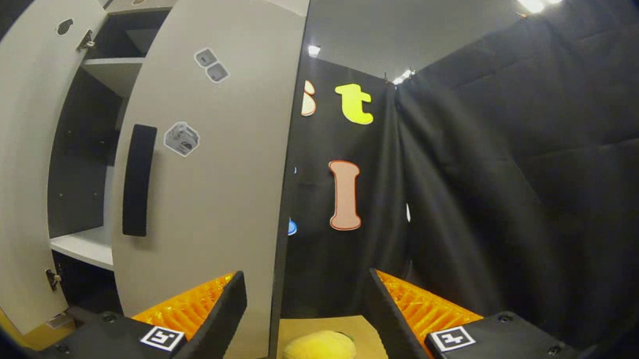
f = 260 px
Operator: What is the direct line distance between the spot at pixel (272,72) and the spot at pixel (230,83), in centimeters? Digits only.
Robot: 7.8
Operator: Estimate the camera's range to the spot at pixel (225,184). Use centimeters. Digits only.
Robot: 34.6
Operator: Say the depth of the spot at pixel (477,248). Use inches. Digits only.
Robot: 28.8
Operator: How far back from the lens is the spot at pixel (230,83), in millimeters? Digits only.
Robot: 344
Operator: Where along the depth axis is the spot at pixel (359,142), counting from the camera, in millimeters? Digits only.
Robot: 1090
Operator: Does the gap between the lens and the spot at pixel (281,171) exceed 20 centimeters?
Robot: Yep.
